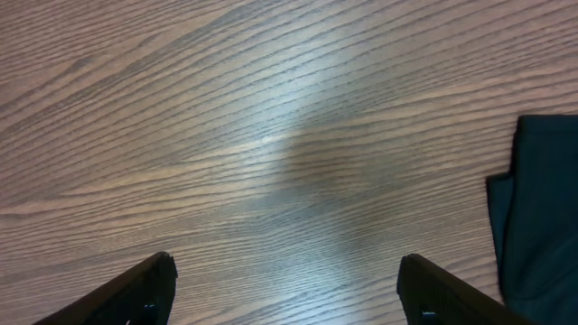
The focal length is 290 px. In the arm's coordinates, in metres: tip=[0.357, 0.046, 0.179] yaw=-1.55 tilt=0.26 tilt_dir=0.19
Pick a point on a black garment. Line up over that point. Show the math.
Black garment: pixel (546, 217)
Where the gripper would land: (296, 165)
Gap right in the image ≈ 0.226 m
Gap up in the image ≈ -0.043 m
Image right, in the arm's axes = (cos(yaw), sin(yaw)) = (cos(-1.55), sin(-1.55)) = (0.021, -1.000)
Image up, in the arm's axes = (-sin(yaw), cos(yaw)) = (1.000, 0.021)
Move = gap right · image right + gap up · image up = 0.226 · (0.021, -1.000) + (-0.043) · (1.000, 0.021) = (-0.038, -0.227) m
New position = tip + move = (0.357, 0.046) + (-0.038, -0.227) = (0.319, -0.181) m
Distance to move = √((-0.038)² + (-0.227)²) = 0.230 m
Lined up to begin with (within 0.02 m)? 0.230 ≥ 0.02, so no
